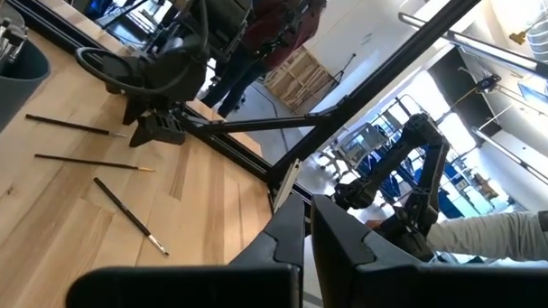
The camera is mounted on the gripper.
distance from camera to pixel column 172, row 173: 0.5 m
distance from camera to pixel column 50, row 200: 0.3 m
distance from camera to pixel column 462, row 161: 4.9 m
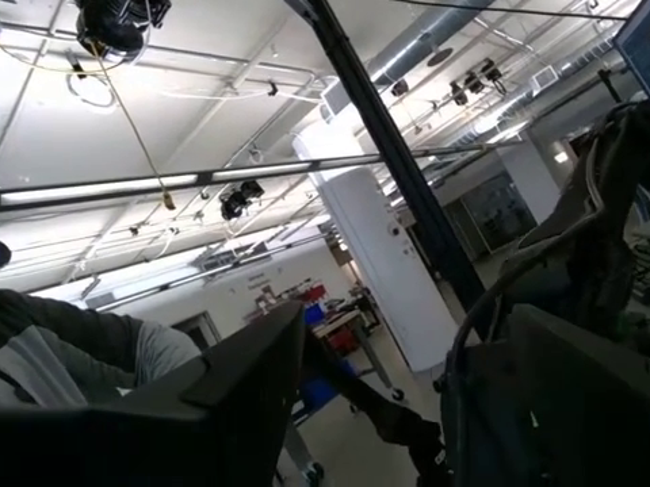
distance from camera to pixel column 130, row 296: 5.3 m
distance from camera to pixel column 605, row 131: 0.4 m
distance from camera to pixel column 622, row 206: 0.3 m
